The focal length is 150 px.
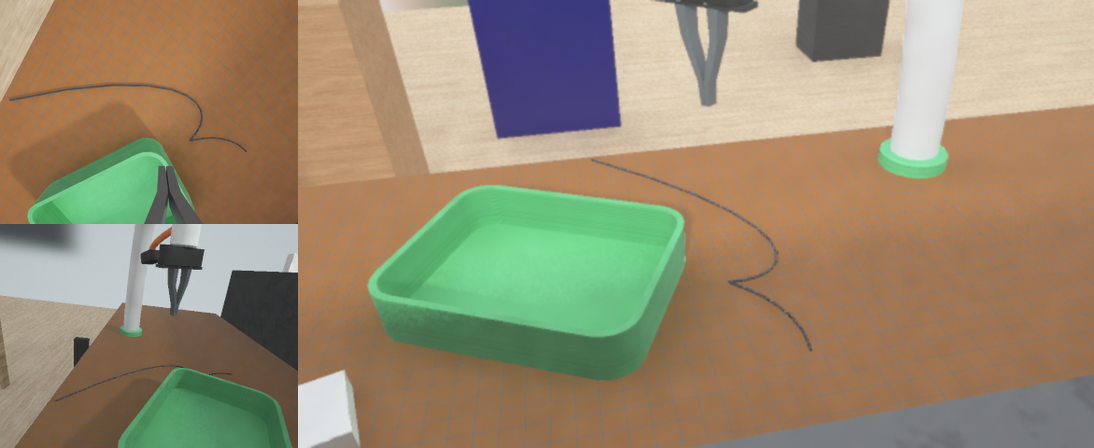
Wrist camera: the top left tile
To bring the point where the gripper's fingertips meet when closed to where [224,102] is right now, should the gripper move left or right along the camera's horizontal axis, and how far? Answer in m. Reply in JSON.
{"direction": "right", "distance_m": 0.128}

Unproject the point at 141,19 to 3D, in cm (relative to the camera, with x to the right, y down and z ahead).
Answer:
(-1.3, -14.5, 23.6)

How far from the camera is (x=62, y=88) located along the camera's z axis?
0.259 metres

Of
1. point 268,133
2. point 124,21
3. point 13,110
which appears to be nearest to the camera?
point 124,21

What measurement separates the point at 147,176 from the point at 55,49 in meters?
0.284

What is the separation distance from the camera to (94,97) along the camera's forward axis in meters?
0.265

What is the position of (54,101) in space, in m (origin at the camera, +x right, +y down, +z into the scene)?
(-0.167, -0.019, 0.264)

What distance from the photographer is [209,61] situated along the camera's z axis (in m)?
0.258

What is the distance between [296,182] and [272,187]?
0.182 ft

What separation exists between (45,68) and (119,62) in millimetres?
122

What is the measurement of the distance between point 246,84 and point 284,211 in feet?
1.082

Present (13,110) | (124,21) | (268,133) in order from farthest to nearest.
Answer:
(268,133) > (13,110) > (124,21)

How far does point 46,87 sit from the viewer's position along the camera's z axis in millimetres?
258

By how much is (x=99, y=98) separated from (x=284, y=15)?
33.6 cm

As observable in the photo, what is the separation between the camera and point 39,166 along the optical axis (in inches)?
11.69

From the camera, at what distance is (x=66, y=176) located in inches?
11.81

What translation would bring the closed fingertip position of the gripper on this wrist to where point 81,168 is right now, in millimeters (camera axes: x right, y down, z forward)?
(-147, 63, 179)

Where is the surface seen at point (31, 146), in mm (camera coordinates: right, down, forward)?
(-223, 65, 285)

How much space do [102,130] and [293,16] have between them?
37.8cm

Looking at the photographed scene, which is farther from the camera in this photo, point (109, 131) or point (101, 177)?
point (101, 177)

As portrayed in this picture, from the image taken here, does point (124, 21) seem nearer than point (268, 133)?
Yes

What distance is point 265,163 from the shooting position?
0.318 metres

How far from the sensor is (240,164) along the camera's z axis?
31.6 cm

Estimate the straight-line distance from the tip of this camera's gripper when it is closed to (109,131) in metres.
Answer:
0.186

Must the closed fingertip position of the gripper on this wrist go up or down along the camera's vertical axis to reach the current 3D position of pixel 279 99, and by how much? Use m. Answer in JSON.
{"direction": "up", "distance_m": 0.072}

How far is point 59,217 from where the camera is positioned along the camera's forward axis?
31.5 cm
